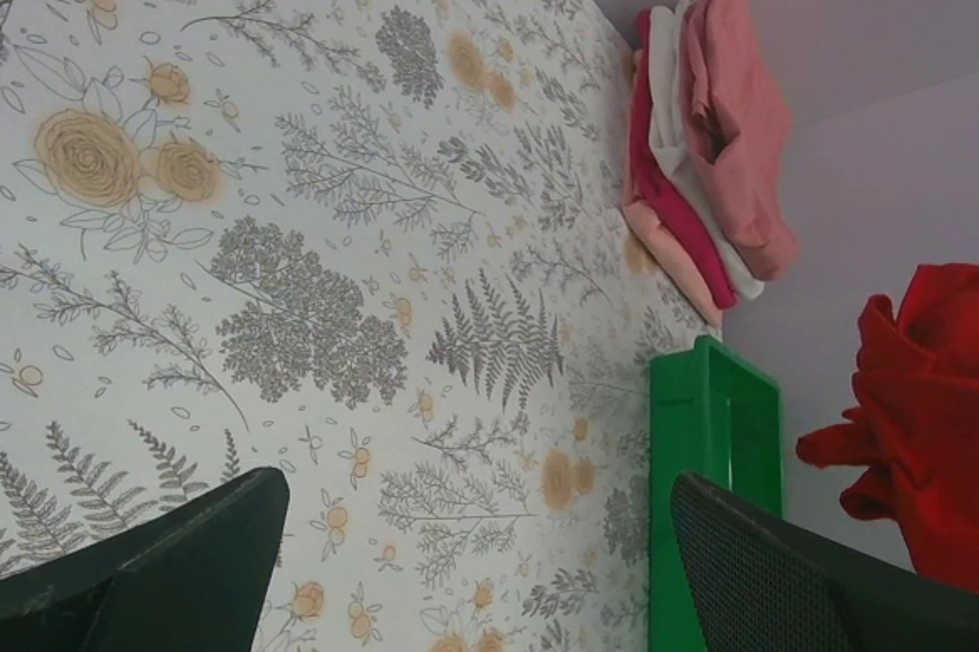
Query: How far are you from the red cloth near (937, 429)? Measure from the fingertips. I need it in inches.
Result: 15.0 inches
